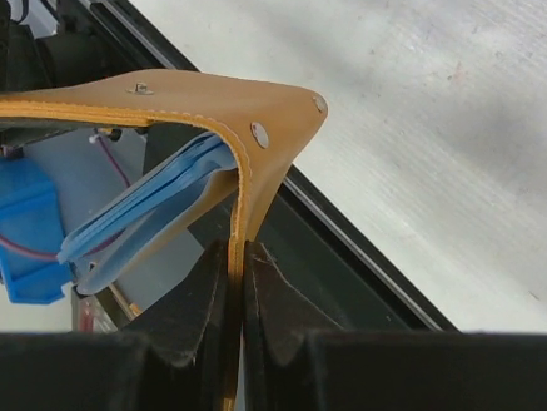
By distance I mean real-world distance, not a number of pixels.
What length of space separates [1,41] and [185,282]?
14.7 cm

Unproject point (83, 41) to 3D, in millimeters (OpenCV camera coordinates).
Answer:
(-193, -166, 484)

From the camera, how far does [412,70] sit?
26.9 cm

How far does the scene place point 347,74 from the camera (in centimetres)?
30.1

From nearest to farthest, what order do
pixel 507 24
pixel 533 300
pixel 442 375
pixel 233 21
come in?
pixel 442 375 → pixel 507 24 → pixel 533 300 → pixel 233 21

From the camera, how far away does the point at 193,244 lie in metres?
0.519

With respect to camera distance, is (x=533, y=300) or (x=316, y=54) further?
(x=316, y=54)

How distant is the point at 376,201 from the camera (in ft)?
1.052

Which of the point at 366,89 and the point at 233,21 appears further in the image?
the point at 233,21

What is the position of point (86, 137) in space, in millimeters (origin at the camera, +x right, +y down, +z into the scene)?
(-244, -90, 630)

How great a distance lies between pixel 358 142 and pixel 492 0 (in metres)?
0.112

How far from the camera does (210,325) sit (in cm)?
8.4

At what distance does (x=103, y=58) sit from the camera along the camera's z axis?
0.494m

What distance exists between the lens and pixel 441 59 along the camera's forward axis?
255 millimetres

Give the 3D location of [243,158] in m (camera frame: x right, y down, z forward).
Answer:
(-0.008, -0.012, 0.124)

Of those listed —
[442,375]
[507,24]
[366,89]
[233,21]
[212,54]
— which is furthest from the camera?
[212,54]

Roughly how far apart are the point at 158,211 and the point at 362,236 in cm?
21.4

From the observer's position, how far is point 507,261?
0.269 metres

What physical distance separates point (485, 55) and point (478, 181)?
0.064m

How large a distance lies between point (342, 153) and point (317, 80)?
50 millimetres

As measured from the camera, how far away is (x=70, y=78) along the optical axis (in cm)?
47.5

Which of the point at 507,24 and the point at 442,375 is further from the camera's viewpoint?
the point at 507,24

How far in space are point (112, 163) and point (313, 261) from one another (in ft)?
1.026
